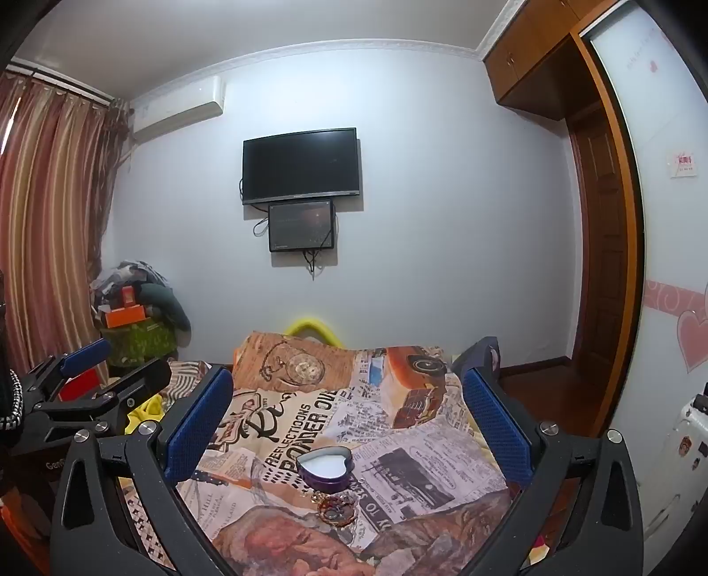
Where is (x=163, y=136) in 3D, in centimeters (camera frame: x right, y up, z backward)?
(-144.4, 123.4, -153.9)

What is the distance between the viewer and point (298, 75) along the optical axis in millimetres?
1450

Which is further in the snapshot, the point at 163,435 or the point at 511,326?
the point at 511,326

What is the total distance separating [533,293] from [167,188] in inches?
109.50

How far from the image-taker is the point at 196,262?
168.3 centimetres

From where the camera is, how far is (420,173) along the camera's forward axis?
1543mm

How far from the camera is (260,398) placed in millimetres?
714

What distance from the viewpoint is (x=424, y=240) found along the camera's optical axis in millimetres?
1609

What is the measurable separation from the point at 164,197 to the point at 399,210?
1688 mm

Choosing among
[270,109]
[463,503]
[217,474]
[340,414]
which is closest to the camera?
[463,503]

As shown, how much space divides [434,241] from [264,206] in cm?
108.3

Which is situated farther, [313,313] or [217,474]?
[313,313]

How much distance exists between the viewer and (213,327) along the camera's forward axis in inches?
68.86

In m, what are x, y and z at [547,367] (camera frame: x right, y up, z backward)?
(1.649, -0.606, -1.730)

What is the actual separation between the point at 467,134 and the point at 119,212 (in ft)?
9.05

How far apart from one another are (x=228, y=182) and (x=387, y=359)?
1479 mm

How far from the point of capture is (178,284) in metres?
1.71

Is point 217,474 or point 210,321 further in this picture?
point 210,321

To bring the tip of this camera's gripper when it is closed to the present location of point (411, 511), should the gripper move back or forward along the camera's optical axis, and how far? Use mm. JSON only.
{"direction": "forward", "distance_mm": 163}

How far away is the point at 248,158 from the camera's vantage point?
1494 mm

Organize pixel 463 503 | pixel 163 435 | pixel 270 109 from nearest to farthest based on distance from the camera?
1. pixel 163 435
2. pixel 463 503
3. pixel 270 109

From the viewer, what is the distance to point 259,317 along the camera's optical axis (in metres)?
1.73

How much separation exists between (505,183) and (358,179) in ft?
3.32

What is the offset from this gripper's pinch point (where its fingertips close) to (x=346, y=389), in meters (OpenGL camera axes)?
(0.002, -0.228, -0.592)

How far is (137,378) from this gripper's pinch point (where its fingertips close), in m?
0.12

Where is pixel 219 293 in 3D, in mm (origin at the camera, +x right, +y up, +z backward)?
(-849, -7, -1711)

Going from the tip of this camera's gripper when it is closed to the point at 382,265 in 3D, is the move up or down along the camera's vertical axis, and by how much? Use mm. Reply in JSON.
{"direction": "up", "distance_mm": 204}
